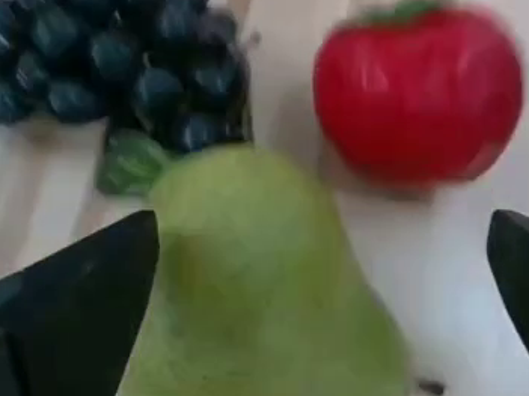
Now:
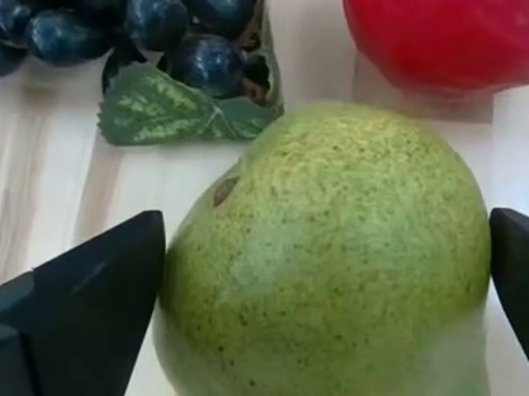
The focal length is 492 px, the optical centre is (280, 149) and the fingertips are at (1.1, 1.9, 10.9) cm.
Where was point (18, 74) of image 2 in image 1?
[27, 122]
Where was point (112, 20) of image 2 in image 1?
[118, 91]
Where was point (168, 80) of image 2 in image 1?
[159, 148]
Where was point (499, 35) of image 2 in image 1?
[432, 146]
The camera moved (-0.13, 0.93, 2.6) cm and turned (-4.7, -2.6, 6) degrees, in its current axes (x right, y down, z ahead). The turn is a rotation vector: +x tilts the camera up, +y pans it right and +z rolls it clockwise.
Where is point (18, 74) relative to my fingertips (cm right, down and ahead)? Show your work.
In image 1: (27, 122)
Lens distortion: small
Without the rotation = (27, 122) rotated by (4.7, 2.6, -6) degrees = (50, 107)
Shift in y = 107 - 74 = 33 px
Pixels from centre = 107 - 149 = -42 px
Depth = (focal length · move down - pixels from centre · move ahead) / shift = (492 · 0.93 - (-42) · 2.6) / 33 = (457.56 - (-109.2)) / 33 = 566.76 / 33 = 17.2 cm
Right of the camera ≈ -9.3 cm
Down from the camera ≈ -2.7 cm
From the fingertips = (right, down, depth) - fingertips = (-9.3, -2.7, 17.2) - (1.1, 1.9, 10.9) = (-10.4, -4.6, 6.3) cm
If I closed now, would that point be between the fingertips? no
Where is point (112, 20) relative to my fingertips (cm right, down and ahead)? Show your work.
In image 1: (118, 91)
Lens distortion: small
Without the rotation = (118, 91) rotated by (4.7, 2.6, -6) degrees = (133, 67)
Shift in y = 67 - 20 = 47 px
Pixels from centre = 67 - 149 = -82 px
Depth = (focal length · move down - pixels from centre · move ahead) / shift = (492 · 0.93 - (-82) · 2.6) / 47 = (457.56 - (-213.2)) / 47 = 670.76 / 47 = 14.3 cm
Right of the camera = (x - centre x) · depth / focal length = (112 - 280) · 14.3 / 492 = -4.9 cm
Down from the camera = (y - centre y) · depth / focal length = (20 - 149) · 14.3 / 492 = -3.7 cm
From the fingertips = (right, down, depth) - fingertips = (-4.9, -3.7, 14.3) - (1.1, 1.9, 10.9) = (-6.0, -5.6, 3.4) cm
If I closed now, would that point be between the fingertips? no
